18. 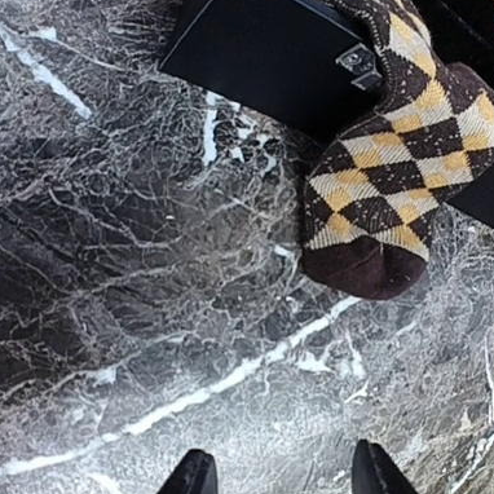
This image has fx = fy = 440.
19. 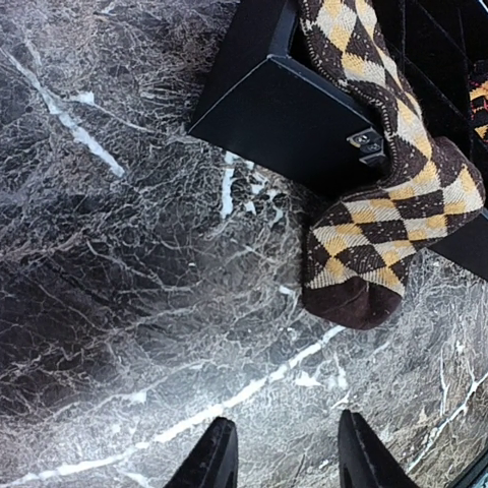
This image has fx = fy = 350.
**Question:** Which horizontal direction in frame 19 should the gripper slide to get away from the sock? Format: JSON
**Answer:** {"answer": "left"}

